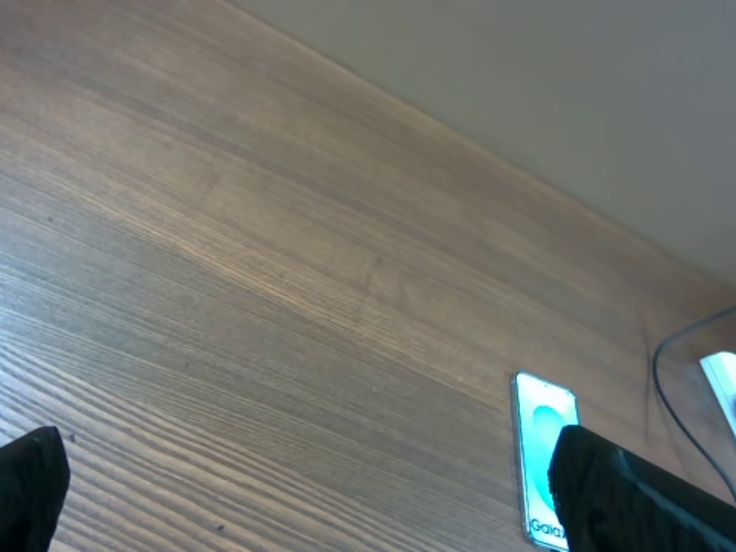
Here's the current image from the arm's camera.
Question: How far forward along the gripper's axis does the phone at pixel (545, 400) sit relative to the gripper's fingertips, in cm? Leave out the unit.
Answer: 28.5

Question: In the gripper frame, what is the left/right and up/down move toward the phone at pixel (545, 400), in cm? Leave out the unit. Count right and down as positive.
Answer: 21.2, 22.8

